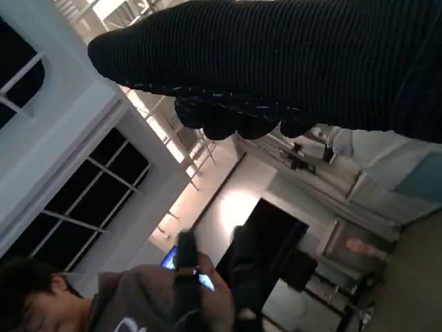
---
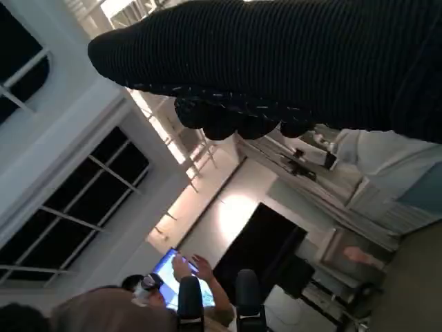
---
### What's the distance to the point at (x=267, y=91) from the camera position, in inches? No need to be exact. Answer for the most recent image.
3 inches

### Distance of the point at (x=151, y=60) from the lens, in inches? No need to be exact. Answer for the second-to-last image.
3 inches

